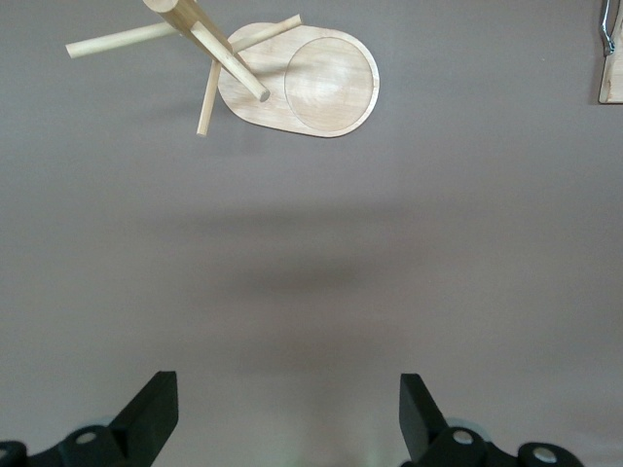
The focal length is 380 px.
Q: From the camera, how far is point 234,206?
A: About 547 millimetres
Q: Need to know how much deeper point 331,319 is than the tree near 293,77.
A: About 99 millimetres
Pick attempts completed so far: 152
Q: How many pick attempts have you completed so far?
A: 152 pick attempts
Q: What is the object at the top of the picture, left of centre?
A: It is a wooden stand with pegs sticking out of a central post, like a mug tree.
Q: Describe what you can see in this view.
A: A pale wooden stand with pegs and a rounded base sits on a plain grey surface, with part of another wooden item with a metal piece at the upper right edge and two black gripper fingers at the bottom.
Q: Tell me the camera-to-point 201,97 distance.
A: About 508 millimetres
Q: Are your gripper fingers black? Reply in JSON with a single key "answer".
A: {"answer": "yes"}
